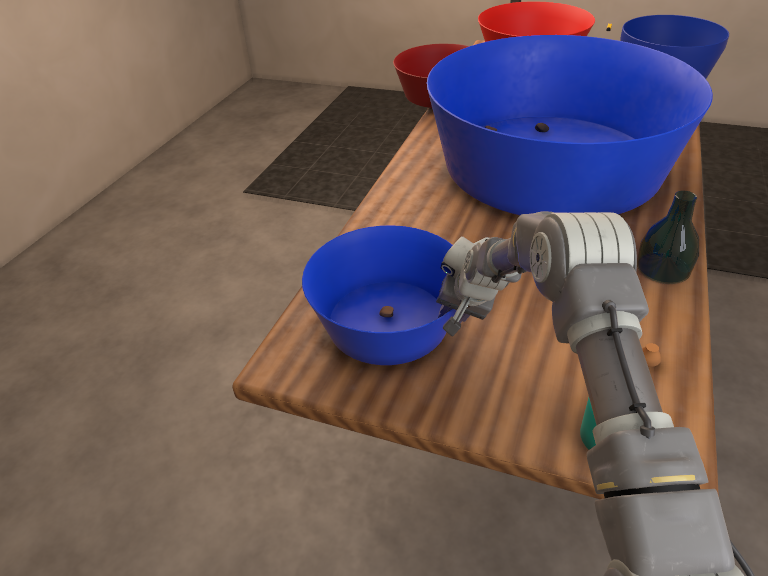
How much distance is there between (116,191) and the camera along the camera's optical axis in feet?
11.43

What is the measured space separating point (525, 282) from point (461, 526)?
85.3 cm

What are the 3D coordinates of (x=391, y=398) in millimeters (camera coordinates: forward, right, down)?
(1184, 14, 212)

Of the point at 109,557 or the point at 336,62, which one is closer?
the point at 109,557

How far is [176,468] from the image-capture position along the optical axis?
2.06 meters

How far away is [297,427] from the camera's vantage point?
2.17 meters

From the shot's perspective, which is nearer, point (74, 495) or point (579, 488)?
point (579, 488)

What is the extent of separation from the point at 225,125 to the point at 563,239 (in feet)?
12.46

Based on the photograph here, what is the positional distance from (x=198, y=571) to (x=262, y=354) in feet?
2.93

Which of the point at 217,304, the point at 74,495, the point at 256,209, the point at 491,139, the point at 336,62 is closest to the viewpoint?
the point at 491,139

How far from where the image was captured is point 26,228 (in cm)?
306.6

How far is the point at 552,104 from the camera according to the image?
203.4 centimetres

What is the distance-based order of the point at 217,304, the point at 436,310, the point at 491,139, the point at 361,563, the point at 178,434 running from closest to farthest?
the point at 436,310
the point at 491,139
the point at 361,563
the point at 178,434
the point at 217,304

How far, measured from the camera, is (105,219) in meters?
3.26

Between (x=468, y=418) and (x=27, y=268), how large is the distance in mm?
2629

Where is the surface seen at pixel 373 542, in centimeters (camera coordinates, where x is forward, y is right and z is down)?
(183.1, -3.1, 75.7)

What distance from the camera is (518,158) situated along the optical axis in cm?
147.3

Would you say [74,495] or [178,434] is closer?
[74,495]

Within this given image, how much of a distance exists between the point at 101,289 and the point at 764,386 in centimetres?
274.5

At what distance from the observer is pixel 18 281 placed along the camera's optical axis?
2883 mm

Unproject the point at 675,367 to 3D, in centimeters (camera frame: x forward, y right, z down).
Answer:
(121.2, 57.4, 15.6)

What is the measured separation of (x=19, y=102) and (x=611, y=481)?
126.38 inches

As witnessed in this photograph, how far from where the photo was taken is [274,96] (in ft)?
14.49
